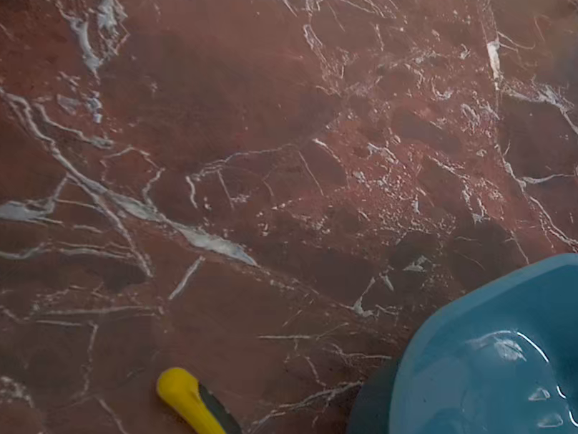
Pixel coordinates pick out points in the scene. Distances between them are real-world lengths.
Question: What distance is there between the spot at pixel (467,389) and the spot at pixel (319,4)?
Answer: about 23.2 cm

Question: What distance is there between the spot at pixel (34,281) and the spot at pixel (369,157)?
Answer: about 16.5 cm

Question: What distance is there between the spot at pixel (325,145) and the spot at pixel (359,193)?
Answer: about 3.1 cm

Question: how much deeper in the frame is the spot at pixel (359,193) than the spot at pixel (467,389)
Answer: about 3.6 cm

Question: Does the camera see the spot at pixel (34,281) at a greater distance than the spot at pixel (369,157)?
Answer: no

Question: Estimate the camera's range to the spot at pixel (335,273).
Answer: about 23.7 cm

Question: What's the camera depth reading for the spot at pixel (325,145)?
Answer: about 26.6 cm

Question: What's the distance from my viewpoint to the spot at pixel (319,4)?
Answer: about 30.9 cm

